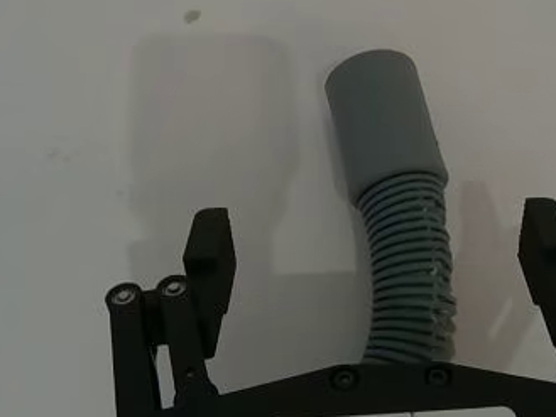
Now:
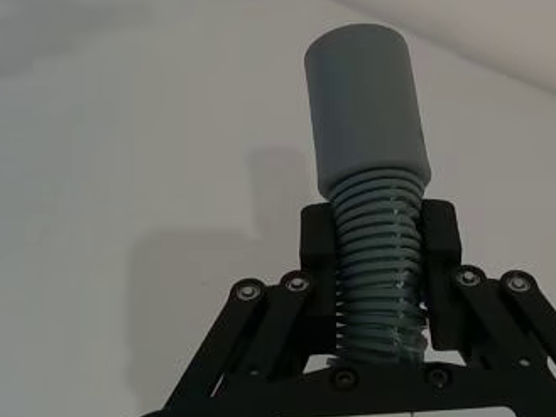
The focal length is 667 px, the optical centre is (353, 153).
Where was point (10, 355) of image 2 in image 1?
out of view
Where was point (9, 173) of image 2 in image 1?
out of view
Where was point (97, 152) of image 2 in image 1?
out of view
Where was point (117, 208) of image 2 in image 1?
out of view
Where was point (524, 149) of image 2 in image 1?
out of view
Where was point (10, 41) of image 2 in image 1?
out of view
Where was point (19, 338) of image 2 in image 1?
out of view
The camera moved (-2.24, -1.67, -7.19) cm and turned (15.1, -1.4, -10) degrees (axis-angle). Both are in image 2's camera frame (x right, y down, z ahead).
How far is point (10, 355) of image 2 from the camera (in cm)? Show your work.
Same point in image 1: out of view, so can't triangulate
Depth by eye ≈ 23.5 cm
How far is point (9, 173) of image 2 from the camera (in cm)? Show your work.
Same point in image 1: out of view, so can't triangulate
Depth by eye ≈ 28.0 cm
